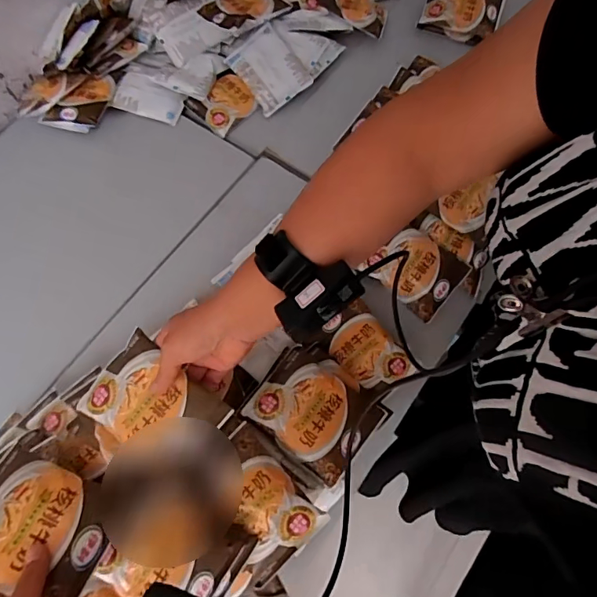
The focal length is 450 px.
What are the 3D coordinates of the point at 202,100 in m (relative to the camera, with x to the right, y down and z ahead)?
(-0.158, -0.332, 0.737)

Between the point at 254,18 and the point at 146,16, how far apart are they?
0.189 m

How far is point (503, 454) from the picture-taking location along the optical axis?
28.6cm

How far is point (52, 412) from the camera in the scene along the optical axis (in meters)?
0.546

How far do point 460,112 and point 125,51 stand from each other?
2.209 ft

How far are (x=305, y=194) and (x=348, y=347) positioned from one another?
10.41 inches

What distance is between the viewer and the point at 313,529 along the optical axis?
47.2 cm

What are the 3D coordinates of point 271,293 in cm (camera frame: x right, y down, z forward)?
(-2.3, -0.5, 39.0)

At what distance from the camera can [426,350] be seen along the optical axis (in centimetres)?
61.7

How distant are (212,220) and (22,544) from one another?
0.437 meters

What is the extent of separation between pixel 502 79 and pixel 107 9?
767mm

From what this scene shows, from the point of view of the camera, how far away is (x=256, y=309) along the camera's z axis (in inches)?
15.77

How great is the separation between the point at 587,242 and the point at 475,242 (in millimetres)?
376

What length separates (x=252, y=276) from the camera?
1.314ft

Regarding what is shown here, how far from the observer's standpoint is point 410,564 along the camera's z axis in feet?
3.964

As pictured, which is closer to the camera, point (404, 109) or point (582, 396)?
point (582, 396)

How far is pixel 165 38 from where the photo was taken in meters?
0.745

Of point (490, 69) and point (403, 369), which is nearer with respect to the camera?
point (490, 69)

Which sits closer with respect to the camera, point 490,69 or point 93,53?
point 490,69

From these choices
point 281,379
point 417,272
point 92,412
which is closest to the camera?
point 92,412

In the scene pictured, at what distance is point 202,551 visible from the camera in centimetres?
44.0

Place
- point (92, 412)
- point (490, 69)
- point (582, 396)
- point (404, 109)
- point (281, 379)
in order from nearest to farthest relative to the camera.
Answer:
point (582, 396), point (490, 69), point (404, 109), point (92, 412), point (281, 379)

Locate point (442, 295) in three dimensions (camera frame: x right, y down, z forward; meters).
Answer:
(0.198, -0.006, 0.607)
